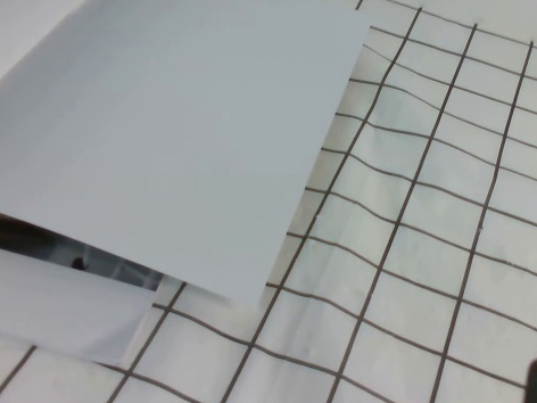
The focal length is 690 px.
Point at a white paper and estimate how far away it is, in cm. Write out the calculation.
Pixel: (155, 136)
Opposite edges: (24, 60), (313, 162)
Size in pixels = √((313 − 24)² + (162 − 60)²) = 306 px
True size ≈ 19.3 cm
Distance = focal length × true size ÷ size in pixels = 690 × 19.3 ÷ 306 = 43.5 cm
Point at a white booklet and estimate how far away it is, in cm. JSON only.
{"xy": [137, 108], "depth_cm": 41.9}
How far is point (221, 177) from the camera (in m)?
0.40
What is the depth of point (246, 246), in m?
0.37
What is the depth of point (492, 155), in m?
0.47
